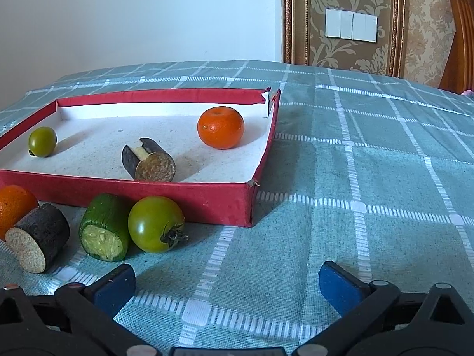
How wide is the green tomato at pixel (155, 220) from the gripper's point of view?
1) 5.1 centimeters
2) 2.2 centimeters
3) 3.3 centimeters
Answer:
3
